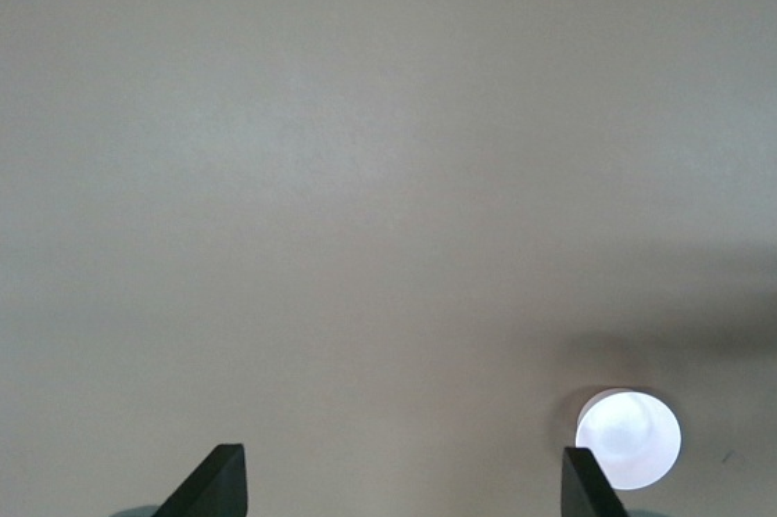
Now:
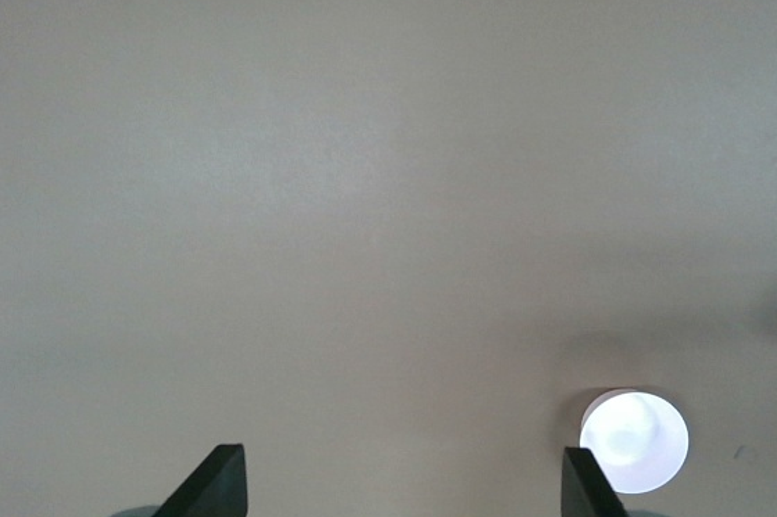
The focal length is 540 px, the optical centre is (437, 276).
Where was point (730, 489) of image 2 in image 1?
[716, 492]
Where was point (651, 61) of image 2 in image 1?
[674, 72]
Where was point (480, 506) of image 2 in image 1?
[474, 492]
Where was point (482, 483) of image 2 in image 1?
[477, 469]
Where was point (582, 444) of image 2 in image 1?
[578, 440]
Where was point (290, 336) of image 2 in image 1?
[302, 313]
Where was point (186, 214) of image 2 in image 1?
[208, 187]
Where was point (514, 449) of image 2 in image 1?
[511, 439]
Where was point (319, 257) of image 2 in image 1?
[336, 238]
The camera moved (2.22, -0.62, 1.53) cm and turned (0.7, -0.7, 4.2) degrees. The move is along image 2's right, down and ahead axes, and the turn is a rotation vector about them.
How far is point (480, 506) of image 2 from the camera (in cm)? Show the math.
Same point in image 1: (474, 492)
Lens distortion: small
Corrected for the turn = (474, 492) rotated by (-0.7, 0.7, -4.2) degrees = (497, 496)
Parallax in x = 497 - 480 = 17 px
Pixels from centre = 497 - 437 = 60 px
Depth = (focal length * move right - pixels from centre * move ahead) / parallax = (540 * 2.22 - 60 * 1.53) / 17 = (1198.8 - 91.8) / 17 = 1107 / 17 = 65.1 cm
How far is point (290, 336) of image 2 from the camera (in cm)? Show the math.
Same point in image 1: (302, 313)
Lens distortion: small
Corrected for the turn = (302, 313) rotated by (-0.7, 0.7, -4.2) degrees = (312, 329)
Parallax in x = 312 - 290 = 22 px
Pixels from centre = 312 - 437 = -125 px
Depth = (focal length * move right - pixels from centre * move ahead) / parallax = (540 * 2.22 - (-125) * 1.53) / 22 = (1198.8 - (-191.25)) / 22 = 1390.05 / 22 = 63.2 cm
